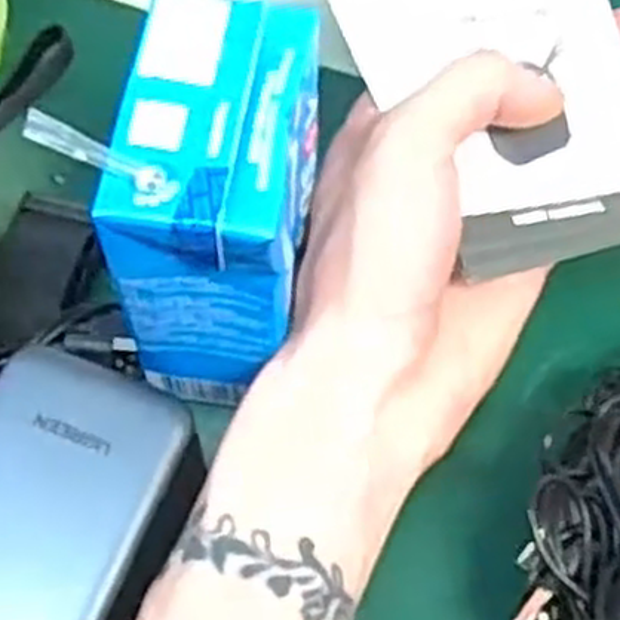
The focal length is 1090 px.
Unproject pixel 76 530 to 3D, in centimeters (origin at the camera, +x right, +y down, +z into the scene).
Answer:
(-5.8, 5.5, 27.0)

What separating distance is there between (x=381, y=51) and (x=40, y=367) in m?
0.134

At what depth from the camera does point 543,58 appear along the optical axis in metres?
0.326

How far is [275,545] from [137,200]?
0.298 feet

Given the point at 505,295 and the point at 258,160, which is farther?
the point at 505,295

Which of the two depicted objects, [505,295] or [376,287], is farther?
[505,295]

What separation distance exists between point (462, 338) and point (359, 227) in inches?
1.94

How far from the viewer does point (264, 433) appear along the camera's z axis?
0.906ft

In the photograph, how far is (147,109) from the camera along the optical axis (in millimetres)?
249

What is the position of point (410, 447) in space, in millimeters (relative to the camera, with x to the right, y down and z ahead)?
(27, 37, 291)

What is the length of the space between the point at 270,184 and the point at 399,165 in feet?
0.168

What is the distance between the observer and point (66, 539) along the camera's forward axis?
0.269 meters

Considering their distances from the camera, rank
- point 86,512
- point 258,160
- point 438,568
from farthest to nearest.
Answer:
point 438,568 > point 86,512 > point 258,160

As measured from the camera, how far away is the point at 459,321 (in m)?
0.306

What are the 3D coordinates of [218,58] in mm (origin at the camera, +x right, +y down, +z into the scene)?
(-21, -58, 257)

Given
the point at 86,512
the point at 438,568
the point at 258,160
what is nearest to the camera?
the point at 258,160

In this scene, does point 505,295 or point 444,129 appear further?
point 505,295

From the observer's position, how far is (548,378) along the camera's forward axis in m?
0.339

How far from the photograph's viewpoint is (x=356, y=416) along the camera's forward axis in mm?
279

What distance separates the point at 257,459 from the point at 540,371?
0.357 ft

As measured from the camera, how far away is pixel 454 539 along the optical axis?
1.045ft

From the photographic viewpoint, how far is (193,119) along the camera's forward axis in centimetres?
24.9

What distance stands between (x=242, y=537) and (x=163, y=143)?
0.097m
